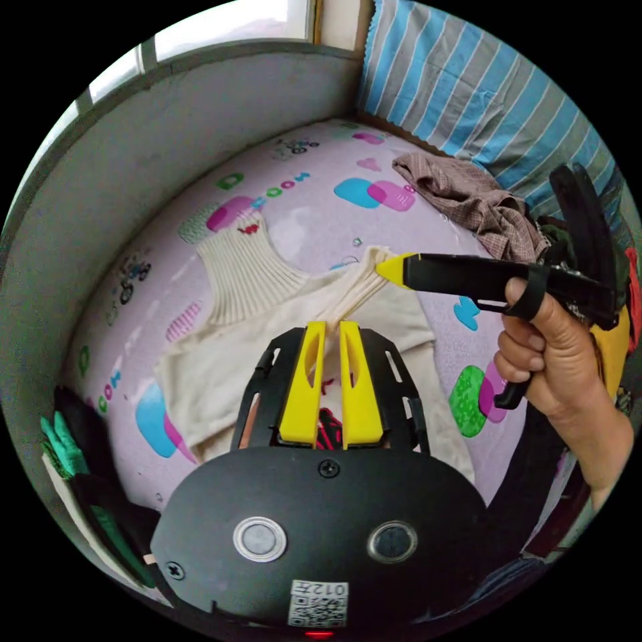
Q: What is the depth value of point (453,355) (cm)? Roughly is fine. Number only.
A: 26
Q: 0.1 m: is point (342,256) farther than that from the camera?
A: yes
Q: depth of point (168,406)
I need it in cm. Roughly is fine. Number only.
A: 21
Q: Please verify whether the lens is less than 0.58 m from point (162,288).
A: yes
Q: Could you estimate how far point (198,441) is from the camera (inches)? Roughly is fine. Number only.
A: 8
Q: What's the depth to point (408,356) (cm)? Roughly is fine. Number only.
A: 25
